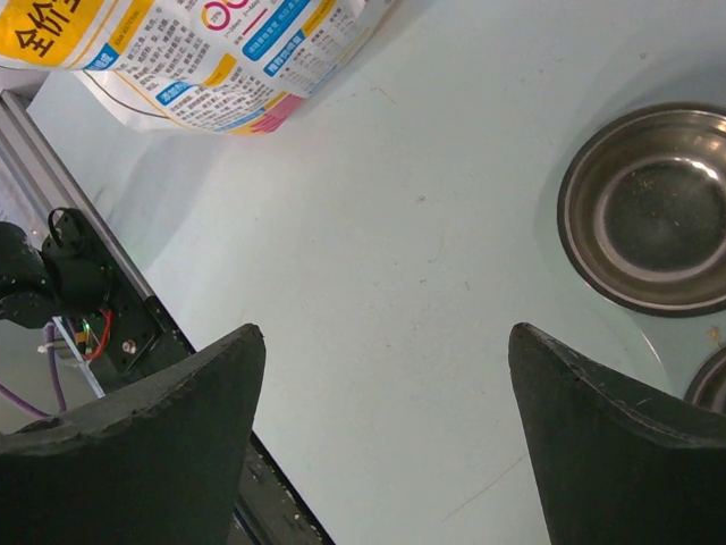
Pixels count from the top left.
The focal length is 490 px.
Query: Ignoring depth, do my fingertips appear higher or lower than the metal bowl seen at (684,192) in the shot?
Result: lower
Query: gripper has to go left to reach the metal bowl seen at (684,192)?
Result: no
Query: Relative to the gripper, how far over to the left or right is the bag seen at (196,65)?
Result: 12.4 centimetres left
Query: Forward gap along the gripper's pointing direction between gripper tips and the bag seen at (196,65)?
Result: 22.8 centimetres
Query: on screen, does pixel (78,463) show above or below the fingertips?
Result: below
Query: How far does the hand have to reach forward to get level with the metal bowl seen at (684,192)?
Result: 17.0 centimetres
